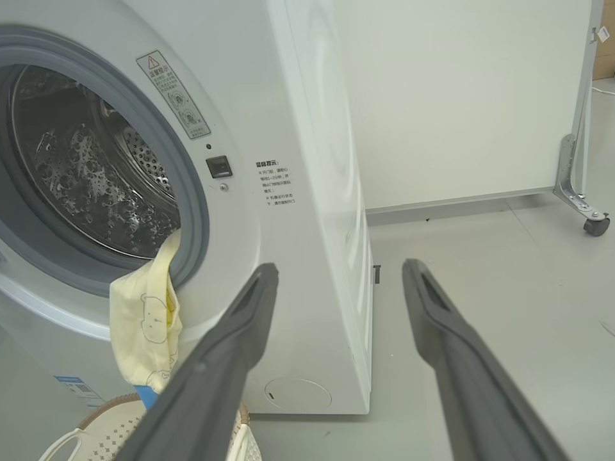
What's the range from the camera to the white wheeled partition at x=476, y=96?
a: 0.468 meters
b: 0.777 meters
b: 0.777 meters
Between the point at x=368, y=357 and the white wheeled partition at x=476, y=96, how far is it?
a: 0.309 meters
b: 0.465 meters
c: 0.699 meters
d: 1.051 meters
c: 0.699 meters
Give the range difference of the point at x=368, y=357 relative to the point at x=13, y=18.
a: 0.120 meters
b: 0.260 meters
b: 0.260 meters
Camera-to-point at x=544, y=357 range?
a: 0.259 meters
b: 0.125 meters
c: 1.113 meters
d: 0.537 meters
d: 0.537 meters
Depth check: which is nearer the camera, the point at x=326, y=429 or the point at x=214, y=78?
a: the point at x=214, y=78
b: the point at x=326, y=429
a: the point at x=214, y=78
